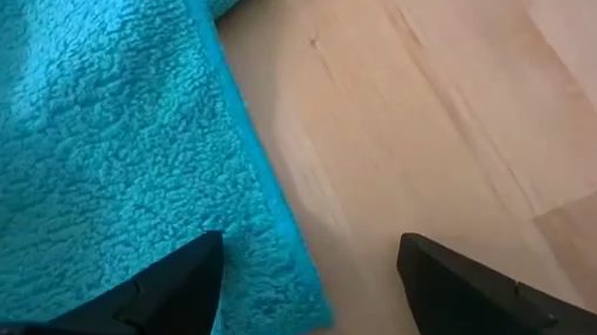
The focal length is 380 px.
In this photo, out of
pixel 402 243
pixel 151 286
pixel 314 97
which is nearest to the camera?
pixel 151 286

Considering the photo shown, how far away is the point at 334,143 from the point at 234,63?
43 millimetres

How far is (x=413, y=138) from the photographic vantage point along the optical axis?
117mm

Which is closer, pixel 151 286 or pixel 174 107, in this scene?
pixel 151 286

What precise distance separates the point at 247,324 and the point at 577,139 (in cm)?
11.0

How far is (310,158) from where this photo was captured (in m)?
0.116

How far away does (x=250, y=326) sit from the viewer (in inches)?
3.95

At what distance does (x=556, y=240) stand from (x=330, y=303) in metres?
0.065

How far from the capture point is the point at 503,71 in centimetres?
12.4

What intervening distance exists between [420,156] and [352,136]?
2.1 cm

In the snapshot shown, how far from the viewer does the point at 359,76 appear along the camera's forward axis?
0.124 meters

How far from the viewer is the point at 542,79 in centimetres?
12.3

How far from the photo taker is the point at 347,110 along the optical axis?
0.121 metres

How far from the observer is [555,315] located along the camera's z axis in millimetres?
61

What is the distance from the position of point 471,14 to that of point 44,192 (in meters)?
0.148

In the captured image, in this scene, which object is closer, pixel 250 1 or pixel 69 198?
pixel 69 198

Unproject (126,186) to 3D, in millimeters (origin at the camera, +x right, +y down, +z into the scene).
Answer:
(-51, 6, 112)

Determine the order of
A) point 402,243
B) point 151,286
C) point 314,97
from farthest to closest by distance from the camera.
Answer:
1. point 314,97
2. point 402,243
3. point 151,286

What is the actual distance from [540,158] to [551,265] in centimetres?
3.1

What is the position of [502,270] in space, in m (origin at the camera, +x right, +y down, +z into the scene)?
(0.056, 0.028, 0.105)

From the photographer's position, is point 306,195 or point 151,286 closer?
point 151,286

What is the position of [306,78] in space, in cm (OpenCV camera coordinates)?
(0.2, -2.8, 12.4)

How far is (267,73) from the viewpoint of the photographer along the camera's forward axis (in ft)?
0.410
